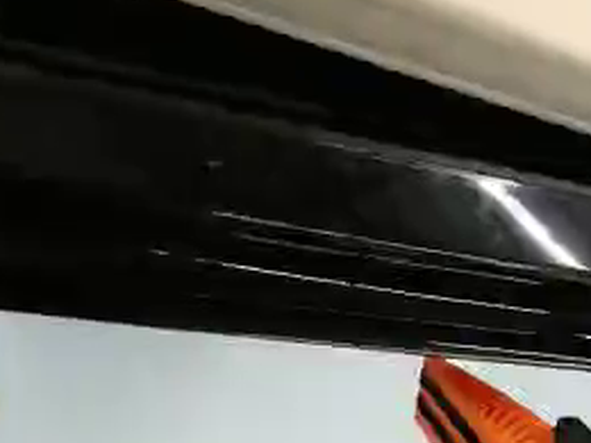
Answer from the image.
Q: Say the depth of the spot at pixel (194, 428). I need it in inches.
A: 33.6 inches
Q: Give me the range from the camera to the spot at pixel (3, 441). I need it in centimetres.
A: 73.3 centimetres
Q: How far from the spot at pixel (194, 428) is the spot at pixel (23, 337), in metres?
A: 0.307 metres
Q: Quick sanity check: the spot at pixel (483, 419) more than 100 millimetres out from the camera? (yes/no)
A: yes
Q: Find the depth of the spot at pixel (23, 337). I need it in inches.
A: 30.1 inches
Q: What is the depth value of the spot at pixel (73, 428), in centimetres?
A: 77.7 centimetres
